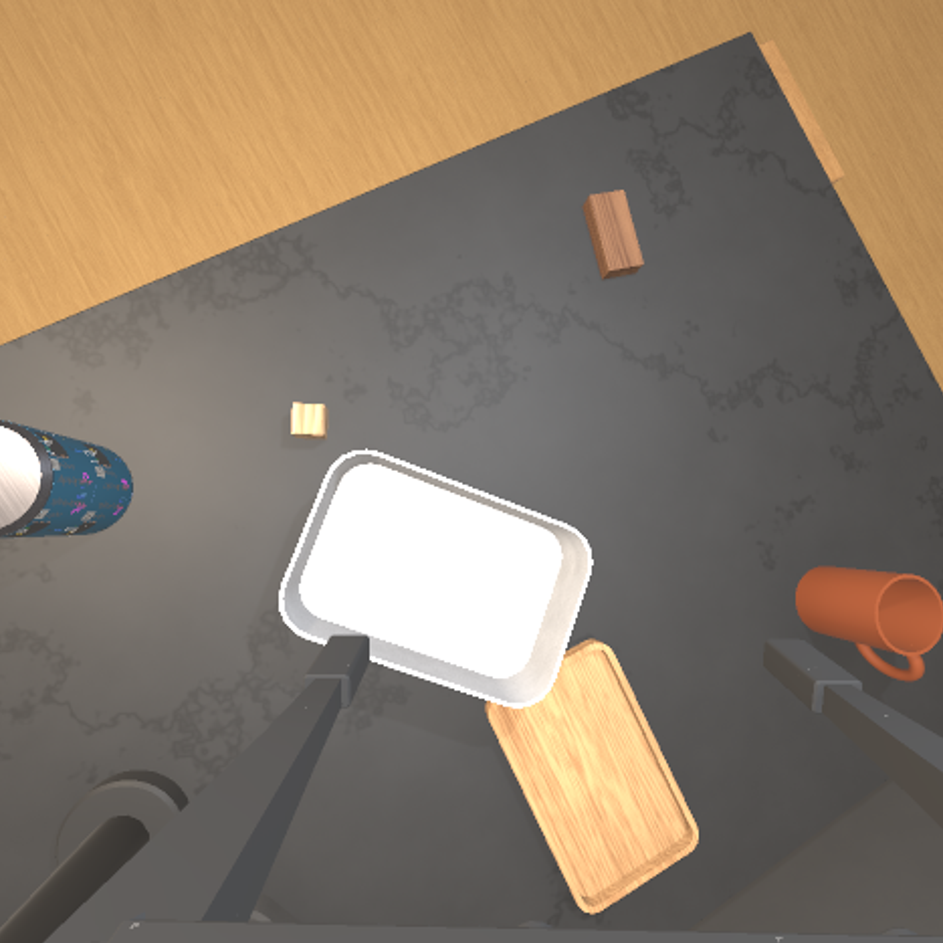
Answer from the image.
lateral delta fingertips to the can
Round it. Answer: 0.30 metres to the left
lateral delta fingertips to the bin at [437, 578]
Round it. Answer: 0.06 metres to the left
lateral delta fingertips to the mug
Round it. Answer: 0.29 metres to the right
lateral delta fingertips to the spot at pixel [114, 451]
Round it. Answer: 0.33 metres to the left
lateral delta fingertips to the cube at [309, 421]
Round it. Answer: 0.16 metres to the left
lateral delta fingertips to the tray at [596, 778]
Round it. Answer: 0.08 metres to the right
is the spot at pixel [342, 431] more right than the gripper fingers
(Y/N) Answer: N
